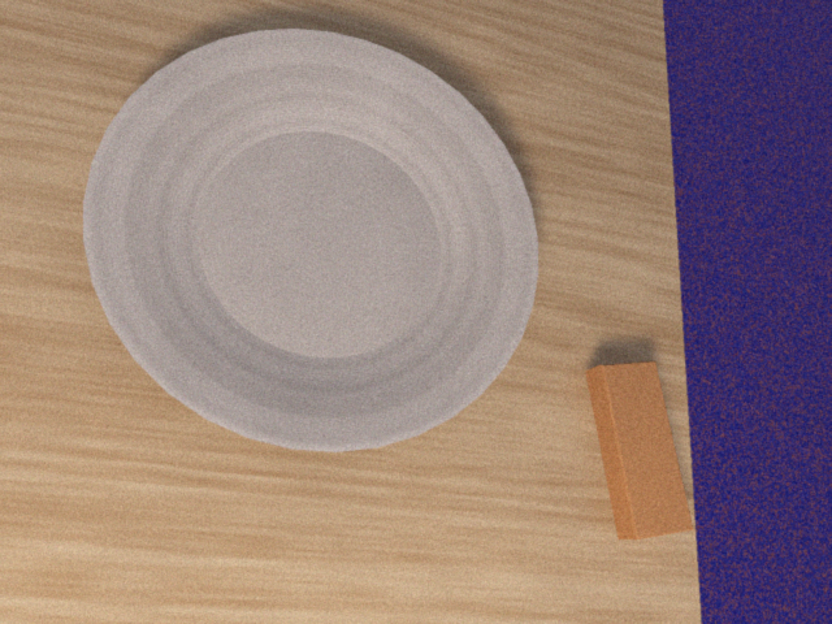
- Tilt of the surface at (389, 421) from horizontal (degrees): 30 deg
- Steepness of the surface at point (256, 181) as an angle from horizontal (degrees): 0 deg
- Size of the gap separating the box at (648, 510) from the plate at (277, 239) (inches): 1.8 in
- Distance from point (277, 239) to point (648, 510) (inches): 8.4 in
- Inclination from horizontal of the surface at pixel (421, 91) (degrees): 30 deg
